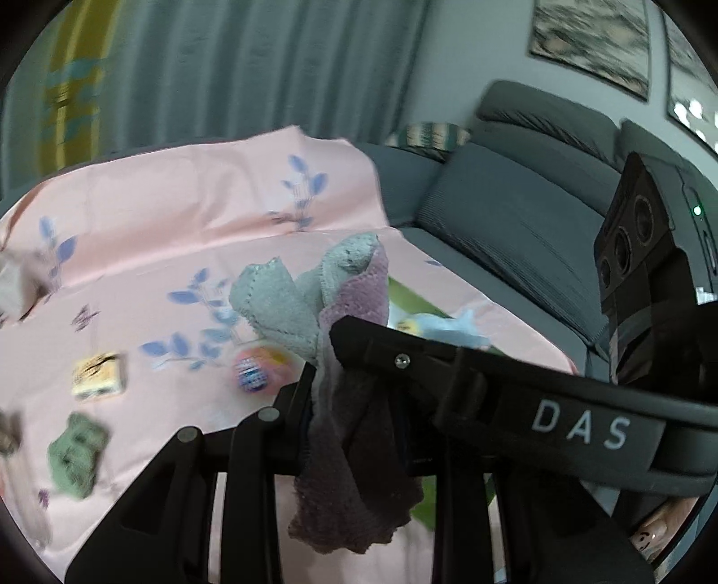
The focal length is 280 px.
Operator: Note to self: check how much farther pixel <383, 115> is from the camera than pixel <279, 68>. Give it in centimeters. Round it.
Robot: by 45 cm
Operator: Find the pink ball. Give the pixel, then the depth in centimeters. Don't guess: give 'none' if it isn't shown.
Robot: <258, 369>, 18 cm
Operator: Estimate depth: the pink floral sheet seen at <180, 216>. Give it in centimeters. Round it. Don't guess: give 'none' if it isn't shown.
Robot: That's 45 cm.
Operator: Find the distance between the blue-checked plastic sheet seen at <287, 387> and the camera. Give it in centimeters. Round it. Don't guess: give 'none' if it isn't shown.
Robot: none
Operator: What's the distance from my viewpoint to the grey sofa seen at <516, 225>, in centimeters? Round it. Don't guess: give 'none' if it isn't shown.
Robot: It's roughly 66 cm from the lens.
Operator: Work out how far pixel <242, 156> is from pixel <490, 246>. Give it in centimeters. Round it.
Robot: About 67 cm apart.
